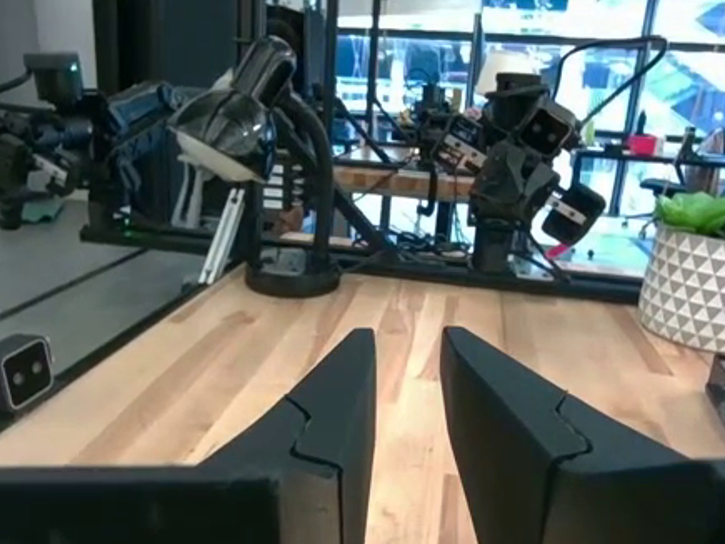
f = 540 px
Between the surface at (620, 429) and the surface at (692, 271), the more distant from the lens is the surface at (692, 271).
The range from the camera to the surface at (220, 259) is 73.1 cm.
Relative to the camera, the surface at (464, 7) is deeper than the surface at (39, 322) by 186.1 cm.
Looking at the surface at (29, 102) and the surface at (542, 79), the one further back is the surface at (29, 102).
